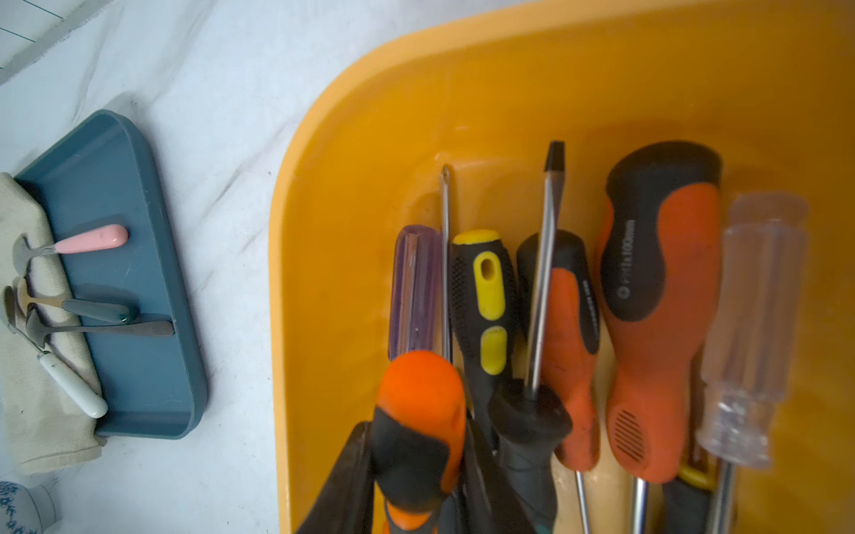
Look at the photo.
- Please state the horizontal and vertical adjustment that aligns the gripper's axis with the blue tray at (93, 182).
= Left by 26.2 cm, up by 3.7 cm
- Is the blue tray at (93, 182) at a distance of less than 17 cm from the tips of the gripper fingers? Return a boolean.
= False
